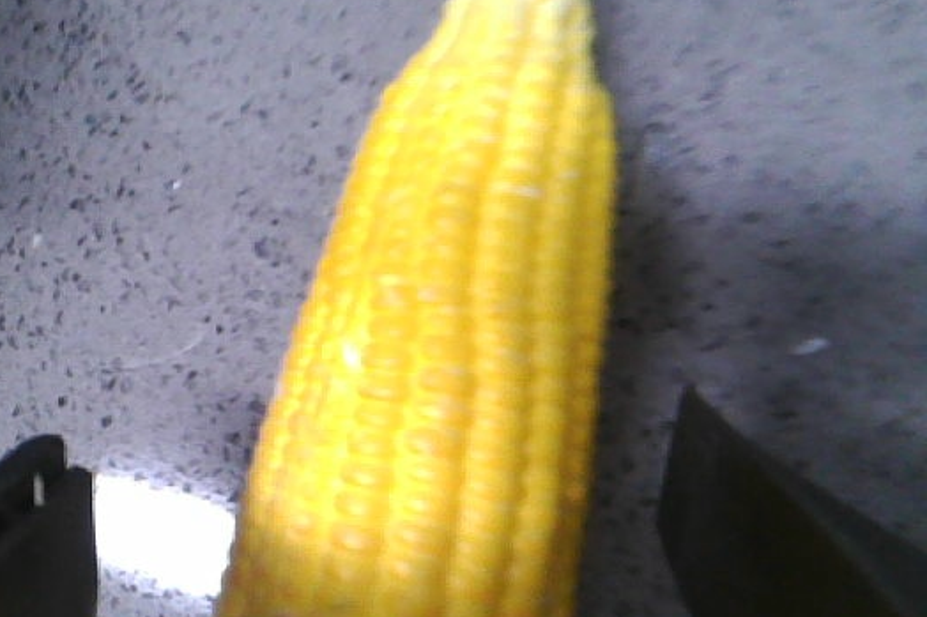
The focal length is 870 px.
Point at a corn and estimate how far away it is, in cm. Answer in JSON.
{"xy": [406, 548], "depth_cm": 11.3}
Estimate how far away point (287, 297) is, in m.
0.172
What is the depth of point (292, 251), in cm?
17.4
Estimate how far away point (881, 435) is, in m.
0.145
